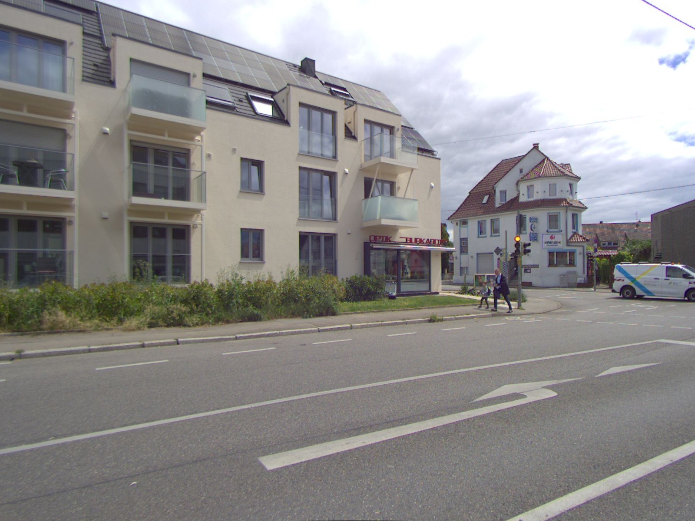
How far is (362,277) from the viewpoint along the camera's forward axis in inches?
737

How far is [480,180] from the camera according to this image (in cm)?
4818

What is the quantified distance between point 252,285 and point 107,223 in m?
5.75

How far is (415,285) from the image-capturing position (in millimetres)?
23053

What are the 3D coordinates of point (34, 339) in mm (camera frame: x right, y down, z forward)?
(-6292, 1534, 8763)

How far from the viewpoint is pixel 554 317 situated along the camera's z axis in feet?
47.4

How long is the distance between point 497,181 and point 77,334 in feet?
139

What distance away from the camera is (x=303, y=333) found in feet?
34.9

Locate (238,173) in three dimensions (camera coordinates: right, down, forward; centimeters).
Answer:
(-443, -338, 1752)

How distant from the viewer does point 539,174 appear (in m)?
40.7

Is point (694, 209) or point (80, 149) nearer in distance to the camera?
point (80, 149)

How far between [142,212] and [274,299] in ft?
19.8

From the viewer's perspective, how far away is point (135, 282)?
1329 cm

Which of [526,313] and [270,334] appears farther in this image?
[526,313]

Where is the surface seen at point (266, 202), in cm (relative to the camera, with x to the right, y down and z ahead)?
(-339, -231, 1793)

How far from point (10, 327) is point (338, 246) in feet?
41.6

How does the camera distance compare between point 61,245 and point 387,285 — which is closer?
point 61,245

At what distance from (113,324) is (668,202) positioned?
54.7 m

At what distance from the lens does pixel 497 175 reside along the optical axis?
44462 mm

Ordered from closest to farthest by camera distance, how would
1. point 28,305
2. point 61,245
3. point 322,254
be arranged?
1. point 28,305
2. point 61,245
3. point 322,254

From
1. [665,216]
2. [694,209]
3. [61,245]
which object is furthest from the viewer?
[665,216]

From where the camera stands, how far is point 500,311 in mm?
16274

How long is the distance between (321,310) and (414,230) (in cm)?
1045
